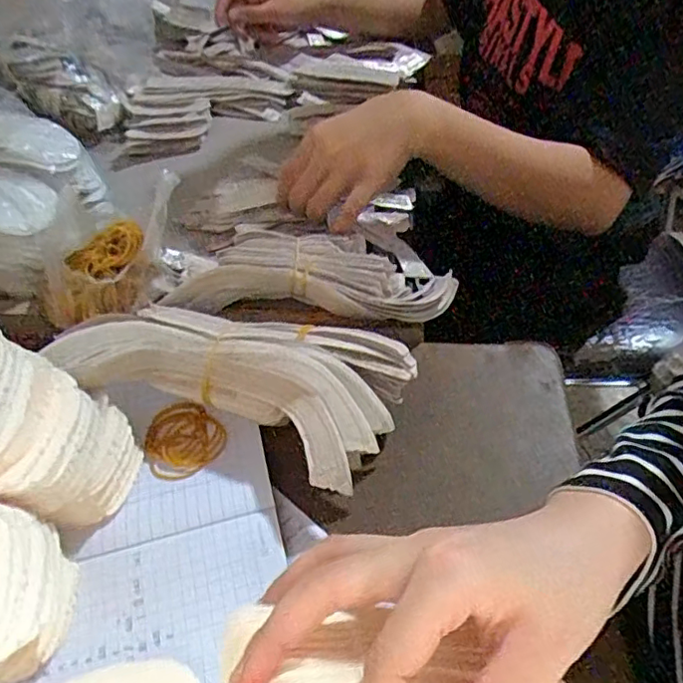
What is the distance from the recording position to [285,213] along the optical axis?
1.889 feet

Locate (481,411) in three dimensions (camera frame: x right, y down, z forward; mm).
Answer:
(109, 55, 459)

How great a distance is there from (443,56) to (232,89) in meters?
0.312

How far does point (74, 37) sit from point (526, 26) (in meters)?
0.590

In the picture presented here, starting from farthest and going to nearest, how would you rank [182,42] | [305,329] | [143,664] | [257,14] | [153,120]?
[182,42]
[257,14]
[153,120]
[305,329]
[143,664]

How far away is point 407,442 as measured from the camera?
44.4 centimetres

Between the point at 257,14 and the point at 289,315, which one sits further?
the point at 257,14

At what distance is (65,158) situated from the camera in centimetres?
54.8

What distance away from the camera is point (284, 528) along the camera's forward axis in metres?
0.393

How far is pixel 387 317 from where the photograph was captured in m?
0.491

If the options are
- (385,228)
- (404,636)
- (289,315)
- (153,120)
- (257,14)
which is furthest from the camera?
(257,14)

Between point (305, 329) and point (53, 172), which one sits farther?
point (53, 172)

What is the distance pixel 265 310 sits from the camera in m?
0.516

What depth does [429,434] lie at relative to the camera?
0.449 meters

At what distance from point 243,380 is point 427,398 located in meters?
0.150

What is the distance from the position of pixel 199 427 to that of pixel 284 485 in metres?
0.083

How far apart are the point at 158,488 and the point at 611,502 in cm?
29.4

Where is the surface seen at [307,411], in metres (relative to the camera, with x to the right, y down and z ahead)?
(-0.023, 0.047, 0.389)

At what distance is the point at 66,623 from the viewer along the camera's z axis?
0.355 meters

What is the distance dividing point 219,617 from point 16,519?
5.30 inches

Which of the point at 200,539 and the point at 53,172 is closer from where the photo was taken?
the point at 200,539

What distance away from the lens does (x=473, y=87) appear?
823 mm

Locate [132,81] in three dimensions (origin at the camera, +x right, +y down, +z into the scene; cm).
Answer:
(-29.0, -36.2, 81.7)
